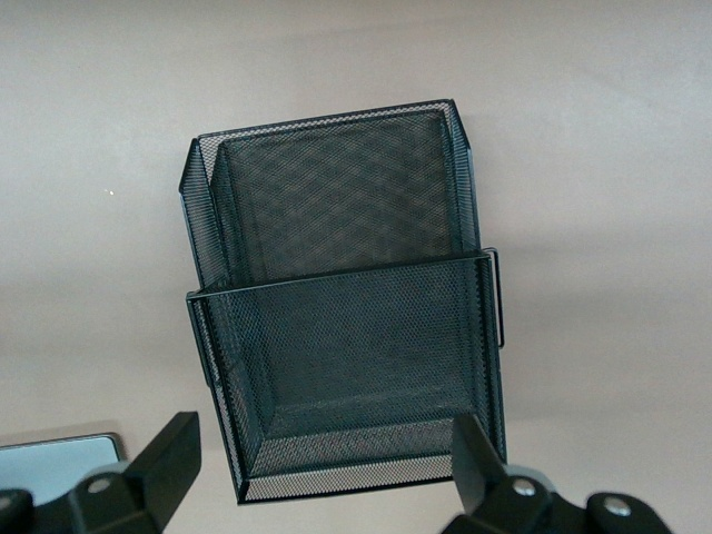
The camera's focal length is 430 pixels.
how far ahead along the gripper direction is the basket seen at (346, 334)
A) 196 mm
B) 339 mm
B
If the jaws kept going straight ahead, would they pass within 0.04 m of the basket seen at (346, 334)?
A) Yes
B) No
B
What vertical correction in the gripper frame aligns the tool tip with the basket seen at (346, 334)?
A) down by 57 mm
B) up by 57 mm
A
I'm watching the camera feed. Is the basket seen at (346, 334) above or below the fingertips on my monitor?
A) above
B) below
A
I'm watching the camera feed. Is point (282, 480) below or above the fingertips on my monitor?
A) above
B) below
B
